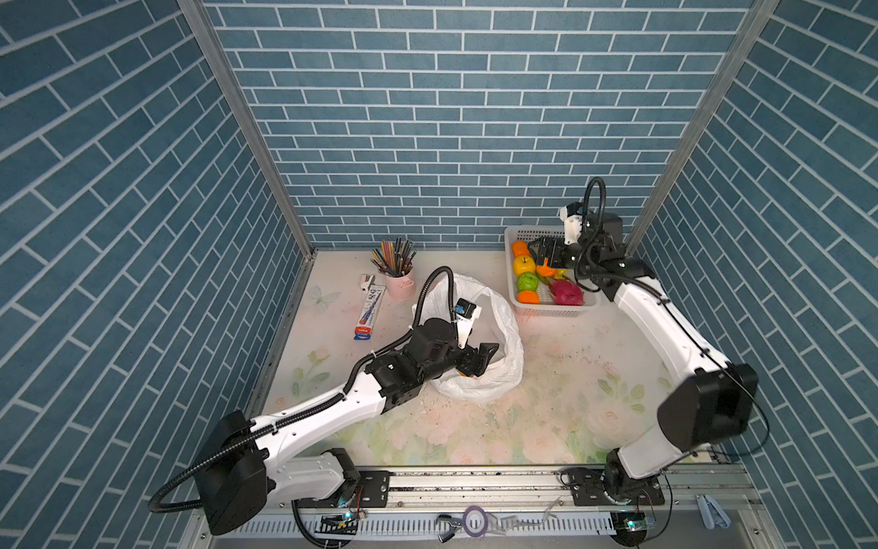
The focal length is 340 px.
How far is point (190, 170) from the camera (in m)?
0.719
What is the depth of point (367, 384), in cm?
53.4
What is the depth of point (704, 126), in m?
0.896
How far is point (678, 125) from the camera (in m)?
0.922
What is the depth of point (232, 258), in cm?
84.9
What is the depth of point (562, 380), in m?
0.925
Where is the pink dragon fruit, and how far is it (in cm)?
(564, 292), 102.2 cm
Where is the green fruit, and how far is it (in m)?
(527, 281), 1.061 m
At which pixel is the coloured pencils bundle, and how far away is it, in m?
(388, 256), 1.030 m
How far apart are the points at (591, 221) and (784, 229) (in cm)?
41.4
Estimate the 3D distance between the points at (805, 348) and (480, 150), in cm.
84.8
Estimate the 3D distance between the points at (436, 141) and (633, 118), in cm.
53.6
